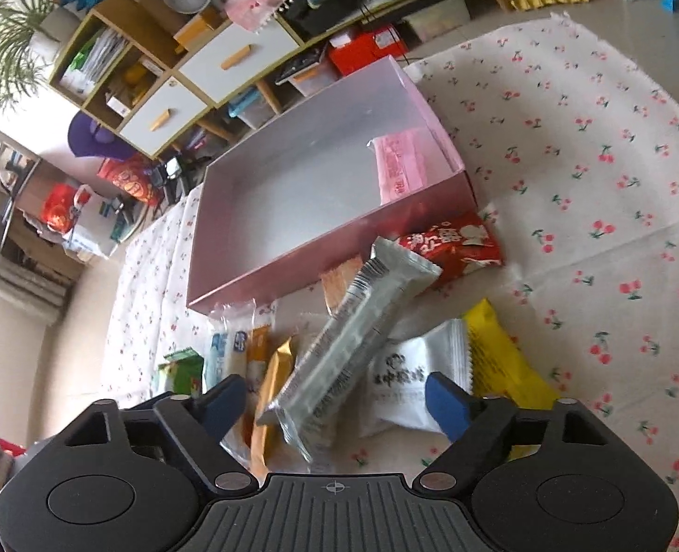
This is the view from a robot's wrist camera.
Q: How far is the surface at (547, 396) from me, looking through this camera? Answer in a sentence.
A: The surface at (547, 396) lies at roughly 5.7 inches from the camera.
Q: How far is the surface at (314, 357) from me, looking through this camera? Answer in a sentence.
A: The surface at (314, 357) lies at roughly 7.7 inches from the camera.
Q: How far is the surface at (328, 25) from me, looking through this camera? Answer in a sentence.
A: The surface at (328, 25) lies at roughly 32.9 inches from the camera.
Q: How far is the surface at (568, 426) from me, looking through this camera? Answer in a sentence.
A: The surface at (568, 426) lies at roughly 2.8 inches from the camera.
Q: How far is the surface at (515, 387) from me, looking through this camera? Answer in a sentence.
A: The surface at (515, 387) lies at roughly 6.0 inches from the camera.
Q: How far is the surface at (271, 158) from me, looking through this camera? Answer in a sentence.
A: The surface at (271, 158) lies at roughly 15.6 inches from the camera.
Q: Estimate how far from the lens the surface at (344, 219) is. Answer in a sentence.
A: The surface at (344, 219) appears at a camera distance of 11.7 inches.
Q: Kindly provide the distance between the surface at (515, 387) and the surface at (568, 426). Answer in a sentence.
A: The surface at (515, 387) and the surface at (568, 426) are 3.4 inches apart.
